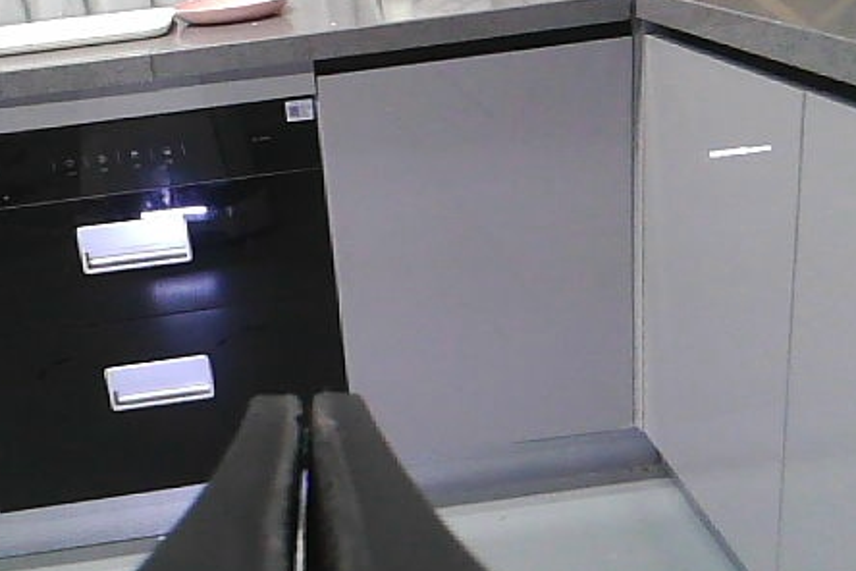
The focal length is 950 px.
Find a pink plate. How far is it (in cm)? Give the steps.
Position in the image: (255, 4)
Edges: (178, 13), (285, 1)
Apparent size = √((285 - 178)² + (13 - 1)²) = 108 px
Actual size ≈ 17.3 cm
Depth = focal length × actual size / apparent size = 950 × 17.3 / 108 = 152.2 cm
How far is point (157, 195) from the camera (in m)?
1.420
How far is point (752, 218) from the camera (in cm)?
110.4
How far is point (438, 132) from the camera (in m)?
1.407
